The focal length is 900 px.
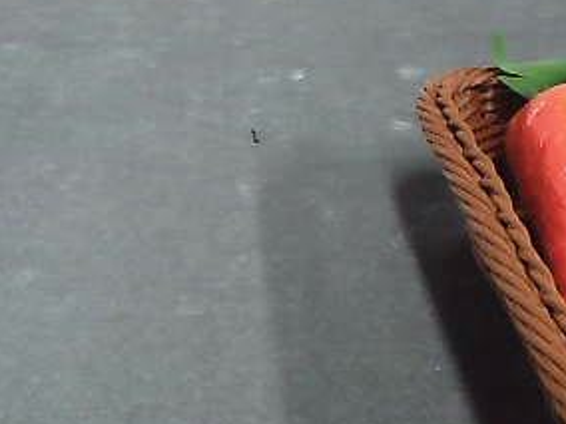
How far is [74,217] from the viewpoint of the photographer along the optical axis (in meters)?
0.40

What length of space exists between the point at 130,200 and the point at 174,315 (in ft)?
0.29

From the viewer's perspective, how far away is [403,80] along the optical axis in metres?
0.54

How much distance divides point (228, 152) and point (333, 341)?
0.15 meters

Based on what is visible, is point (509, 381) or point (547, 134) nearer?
point (509, 381)

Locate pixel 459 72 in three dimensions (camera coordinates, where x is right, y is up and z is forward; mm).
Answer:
(70, 56, 382)

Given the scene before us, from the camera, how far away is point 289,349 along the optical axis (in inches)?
12.88

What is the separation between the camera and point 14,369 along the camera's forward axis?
0.31 meters

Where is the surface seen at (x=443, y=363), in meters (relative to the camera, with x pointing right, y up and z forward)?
(0.056, -0.053, 0.325)

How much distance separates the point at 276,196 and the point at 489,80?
0.10m

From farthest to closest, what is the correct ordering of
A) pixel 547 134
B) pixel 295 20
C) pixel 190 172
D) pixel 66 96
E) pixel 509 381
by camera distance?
pixel 295 20, pixel 66 96, pixel 190 172, pixel 547 134, pixel 509 381

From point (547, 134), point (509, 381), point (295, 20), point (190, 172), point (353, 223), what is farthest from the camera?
point (295, 20)

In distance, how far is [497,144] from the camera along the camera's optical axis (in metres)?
0.37

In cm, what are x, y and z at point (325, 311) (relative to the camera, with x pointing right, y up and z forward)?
(1.6, -3.8, 34.7)

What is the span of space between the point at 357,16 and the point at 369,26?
0.02m

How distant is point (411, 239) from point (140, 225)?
11.6 centimetres

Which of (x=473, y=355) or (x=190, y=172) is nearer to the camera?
(x=473, y=355)

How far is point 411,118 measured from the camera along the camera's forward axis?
0.50 metres

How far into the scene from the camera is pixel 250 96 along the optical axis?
516 millimetres

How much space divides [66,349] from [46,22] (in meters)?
0.36

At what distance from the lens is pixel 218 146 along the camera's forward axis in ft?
1.52

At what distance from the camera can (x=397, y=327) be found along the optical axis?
341 millimetres
